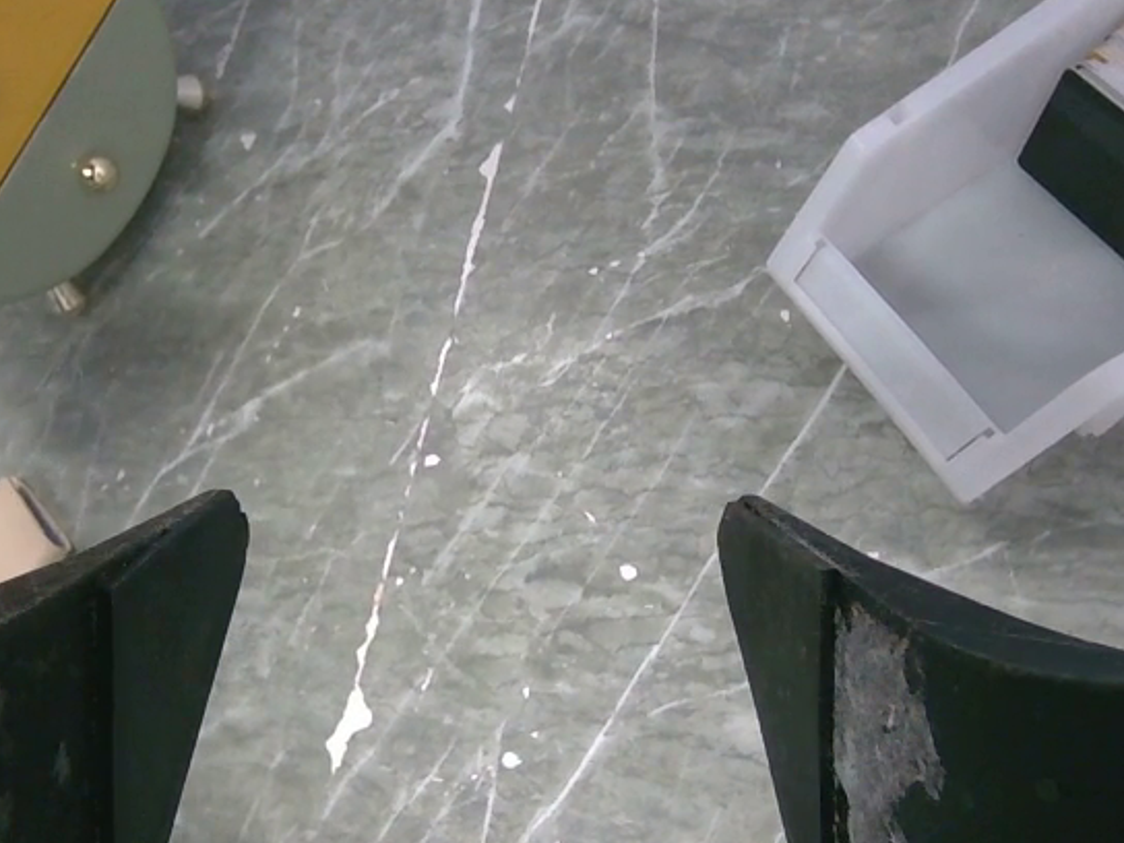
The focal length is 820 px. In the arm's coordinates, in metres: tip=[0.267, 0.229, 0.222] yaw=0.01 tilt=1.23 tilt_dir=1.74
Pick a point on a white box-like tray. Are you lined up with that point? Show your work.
White box-like tray: pixel (980, 310)
Spot straight below the gripper: (706, 600)
Gap right in the picture ≈ 0.116 m
Gap up in the picture ≈ 0.110 m
Picture right, in the arm's axes = (cos(yaw), sin(yaw)) = (cos(0.01), sin(0.01)) = (1.000, 0.010)
Picture up, in the arm's axes = (-sin(yaw), cos(yaw)) = (-0.010, 1.000)
Move = gap right · picture right + gap up · picture up = 0.116 · (1.000, 0.010) + 0.110 · (-0.010, 1.000) = (0.115, 0.111) m
New position = tip + move = (0.267, 0.229) + (0.115, 0.111) = (0.382, 0.340) m
Length of the move = √(0.115² + 0.111²) = 0.160 m
Lined up (within 0.02 m)? 0.160 ≥ 0.02, so no
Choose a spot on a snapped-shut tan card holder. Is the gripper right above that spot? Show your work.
Snapped-shut tan card holder: pixel (11, 538)
Spot straight below the gripper: (706, 600)
Gap right in the picture ≈ -0.395 m
Gap up in the picture ≈ 0.042 m
Picture right, in the arm's axes = (cos(yaw), sin(yaw)) = (cos(0.01), sin(0.01)) = (1.000, 0.010)
Picture up, in the arm's axes = (-sin(yaw), cos(yaw)) = (-0.010, 1.000)
Move = gap right · picture right + gap up · picture up = -0.395 · (1.000, 0.010) + 0.042 · (-0.010, 1.000) = (-0.395, 0.038) m
New position = tip + move = (0.267, 0.229) + (-0.395, 0.038) = (-0.128, 0.267) m
Length of the move = √((-0.395)² + 0.038²) = 0.397 m
Lined up (within 0.02 m)? 0.397 ≥ 0.02, so no
